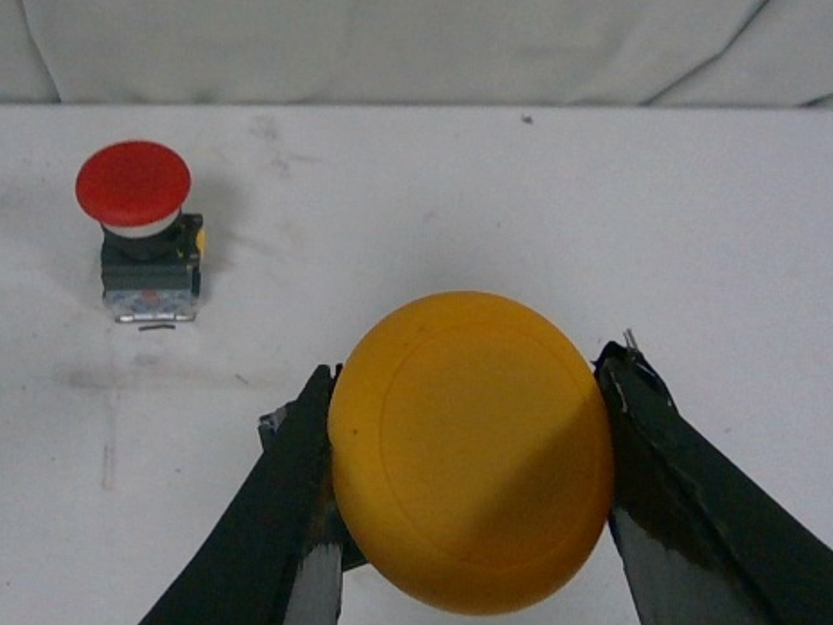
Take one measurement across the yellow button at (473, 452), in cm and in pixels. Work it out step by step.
Actual span ≈ 3.3 cm
Endpoints: (333, 468), (608, 437)
Apparent span = √((608 − 333)² + (468 − 437)²) = 277 px
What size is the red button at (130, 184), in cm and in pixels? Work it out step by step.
Actual span ≈ 3.8 cm
Endpoints: (76, 184), (189, 184)
Apparent span = 189 − 76 = 113 px
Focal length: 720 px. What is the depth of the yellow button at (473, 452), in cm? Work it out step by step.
Depth = focal length × actual span / apparent span = 720 × 3.3 / 277 = 8.6 cm
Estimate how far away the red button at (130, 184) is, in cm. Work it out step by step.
Depth = focal length × actual span / apparent span = 720 × 3.8 / 113 = 24.2 cm
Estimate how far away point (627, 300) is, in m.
0.33
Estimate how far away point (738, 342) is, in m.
0.33
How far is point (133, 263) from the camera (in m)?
0.27
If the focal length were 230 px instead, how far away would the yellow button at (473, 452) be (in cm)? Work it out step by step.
Depth = focal length × actual span / apparent span = 230 × 3.3 / 277 = 2.7 cm
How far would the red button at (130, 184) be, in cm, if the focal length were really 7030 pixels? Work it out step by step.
Depth = focal length × actual span / apparent span = 7030 × 3.8 / 113 = 236.4 cm
